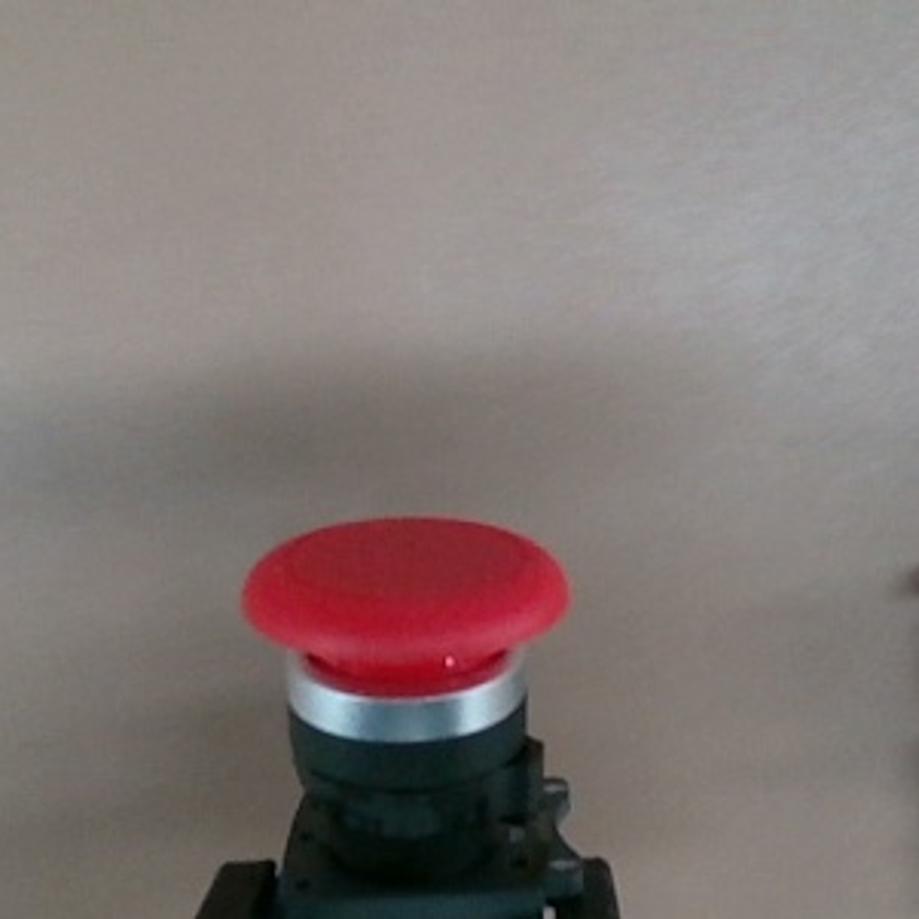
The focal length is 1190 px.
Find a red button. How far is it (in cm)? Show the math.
Pixel: (404, 609)
Edges: (245, 609), (563, 609)
Span in pixels = 563 − 245 = 318 px
Physical span ≈ 3.9 cm
Distance = focal length × physical span ÷ span in pixels = 1190 × 3.9 ÷ 318 = 14.6 cm
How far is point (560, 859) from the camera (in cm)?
15.0
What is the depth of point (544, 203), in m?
0.249
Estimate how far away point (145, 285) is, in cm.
25.9
